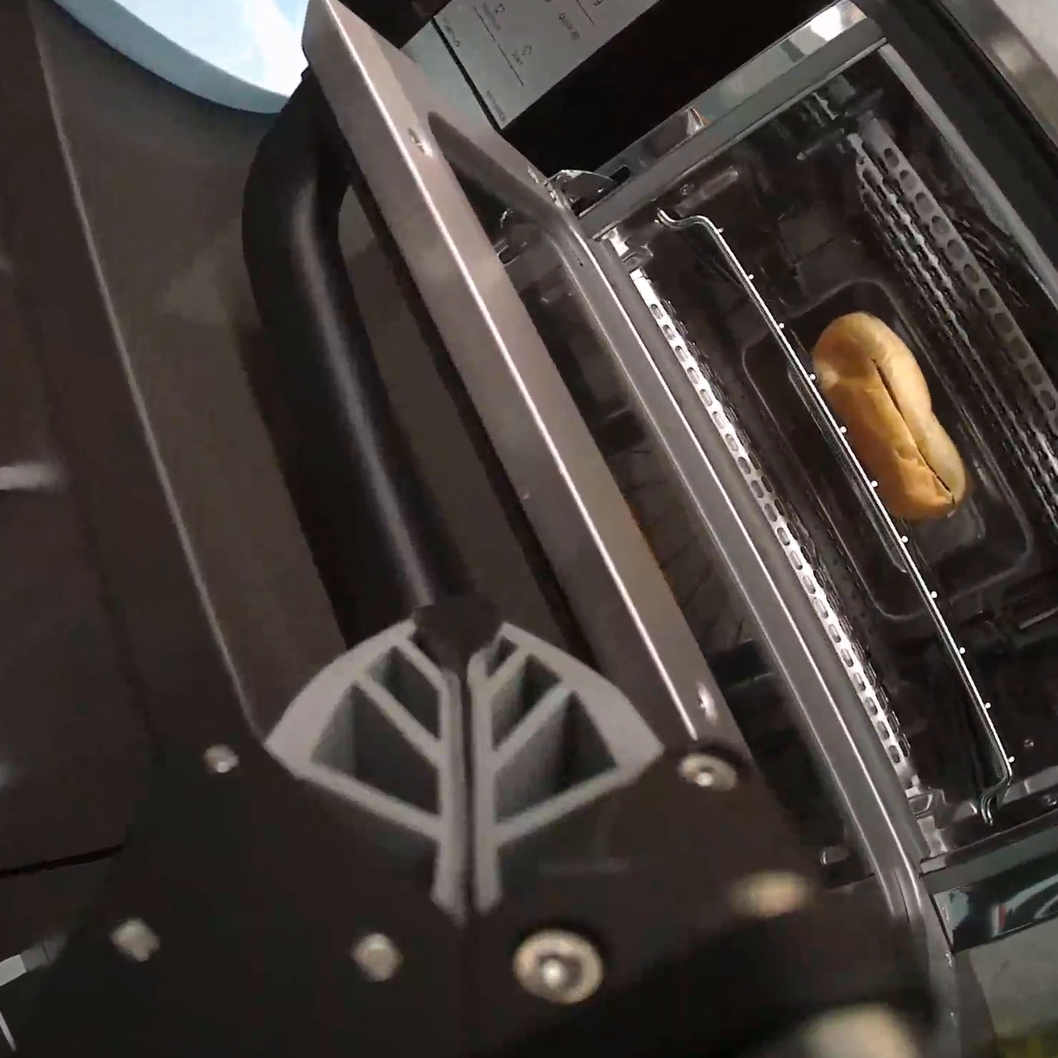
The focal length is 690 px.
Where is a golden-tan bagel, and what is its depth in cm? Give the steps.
Pixel: (871, 380)
Endpoints: (838, 317), (943, 516)
Apparent size = √((943 - 838)² + (516 - 317)²) = 225 px
Physical size ≈ 10.5 cm
Depth = focal length · physical size / apparent size = 690 · 10.5 / 225 = 32.2 cm
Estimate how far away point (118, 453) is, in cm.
17.0
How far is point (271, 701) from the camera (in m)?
0.153
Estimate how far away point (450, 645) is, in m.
0.097
